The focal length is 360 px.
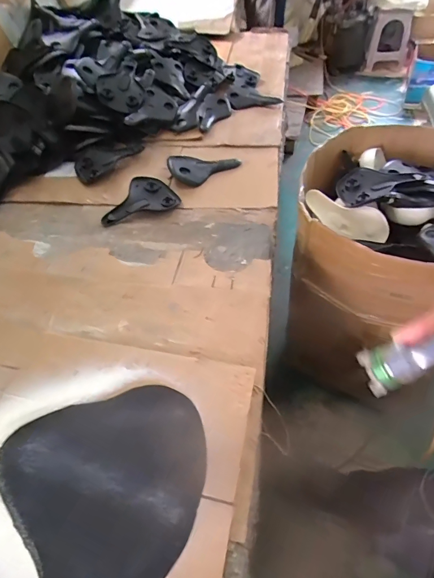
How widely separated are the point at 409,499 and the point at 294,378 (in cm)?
54.0

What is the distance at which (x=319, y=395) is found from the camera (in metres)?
1.45

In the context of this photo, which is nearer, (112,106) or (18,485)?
(18,485)

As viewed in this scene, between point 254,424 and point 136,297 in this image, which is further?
point 136,297

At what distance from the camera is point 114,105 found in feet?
4.59

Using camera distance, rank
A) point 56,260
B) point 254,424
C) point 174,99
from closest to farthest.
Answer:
point 254,424
point 56,260
point 174,99

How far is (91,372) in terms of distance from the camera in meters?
0.74

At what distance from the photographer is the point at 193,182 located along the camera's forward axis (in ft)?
4.04

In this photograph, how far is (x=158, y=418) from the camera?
68.3 cm

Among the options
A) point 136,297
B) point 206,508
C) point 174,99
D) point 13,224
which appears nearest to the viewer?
point 206,508

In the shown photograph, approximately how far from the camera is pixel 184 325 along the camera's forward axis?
0.81 metres

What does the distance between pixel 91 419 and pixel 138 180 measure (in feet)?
2.67

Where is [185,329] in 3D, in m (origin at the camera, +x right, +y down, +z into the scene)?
(-0.070, 0.091, 0.809)

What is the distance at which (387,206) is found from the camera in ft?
3.75

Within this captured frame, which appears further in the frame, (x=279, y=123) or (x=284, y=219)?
(x=284, y=219)

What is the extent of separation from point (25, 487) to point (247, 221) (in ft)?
2.71

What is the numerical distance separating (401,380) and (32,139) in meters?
1.51

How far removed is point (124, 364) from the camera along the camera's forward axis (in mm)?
743

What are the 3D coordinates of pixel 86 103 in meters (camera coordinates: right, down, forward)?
(-0.495, -0.706, 1.386)

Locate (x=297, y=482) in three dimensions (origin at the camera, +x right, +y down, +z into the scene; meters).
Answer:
(0.285, 0.686, 1.291)

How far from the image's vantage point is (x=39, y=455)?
25.25 inches

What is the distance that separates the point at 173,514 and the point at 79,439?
0.692 feet

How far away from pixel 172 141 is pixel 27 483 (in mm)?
1227
